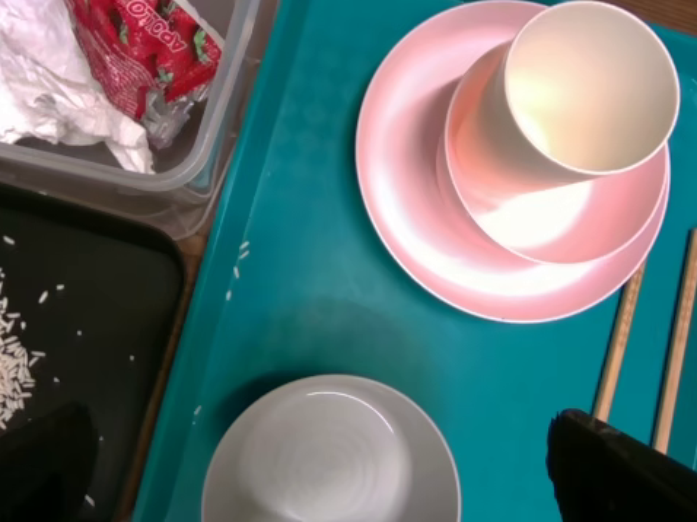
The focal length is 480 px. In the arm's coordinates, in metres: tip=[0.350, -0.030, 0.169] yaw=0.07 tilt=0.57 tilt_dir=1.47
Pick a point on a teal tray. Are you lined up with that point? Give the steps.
Teal tray: at (325, 311)
Where the gripper would land: (289, 352)
Gap right in the picture: about 0.020 m
Gap up in the picture: about 0.023 m
Picture right, in the arm's axes = (cos(yaw), sin(yaw)) = (cos(0.07), sin(0.07)) = (0.998, 0.070)
Picture up, in the arm's axes = (-sin(yaw), cos(yaw)) = (-0.070, 0.998)
Move = gap right * picture right + gap up * picture up = 0.020 * (0.998, 0.070) + 0.023 * (-0.070, 0.998) = (0.018, 0.024) m
Target = tip + move = (0.350, -0.030) + (0.018, 0.024) = (0.368, -0.006) m
Distance to move = sqrt(0.018^2 + 0.024^2) = 0.030 m
Lined up (within 0.02 m)? 0.030 >= 0.02, so no
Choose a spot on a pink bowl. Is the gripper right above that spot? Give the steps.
Pink bowl: at (567, 223)
Where the gripper would land: (289, 352)
Gap right in the picture: about 0.163 m
Gap up in the picture: about 0.076 m
Picture right, in the arm's axes = (cos(yaw), sin(yaw)) = (cos(0.07), sin(0.07)) = (0.998, 0.070)
Picture up, in the arm's axes = (-sin(yaw), cos(yaw)) = (-0.070, 0.998)
Move = gap right * picture right + gap up * picture up = 0.163 * (0.998, 0.070) + 0.076 * (-0.070, 0.998) = (0.157, 0.087) m
Target = tip + move = (0.350, -0.030) + (0.157, 0.087) = (0.507, 0.057) m
Distance to move = sqrt(0.157^2 + 0.087^2) = 0.179 m
Lined up (within 0.02 m)? 0.179 >= 0.02, so no
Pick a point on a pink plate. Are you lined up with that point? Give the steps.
Pink plate: at (496, 286)
Where the gripper would land: (289, 352)
Gap right in the picture: about 0.116 m
Gap up in the picture: about 0.038 m
Picture right, in the arm's axes = (cos(yaw), sin(yaw)) = (cos(0.07), sin(0.07)) = (0.998, 0.070)
Picture up, in the arm's axes = (-sin(yaw), cos(yaw)) = (-0.070, 0.998)
Move = gap right * picture right + gap up * picture up = 0.116 * (0.998, 0.070) + 0.038 * (-0.070, 0.998) = (0.113, 0.046) m
Target = tip + move = (0.350, -0.030) + (0.113, 0.046) = (0.463, 0.016) m
Distance to move = sqrt(0.113^2 + 0.046^2) = 0.122 m
Lined up (within 0.02 m)? 0.122 >= 0.02, so no
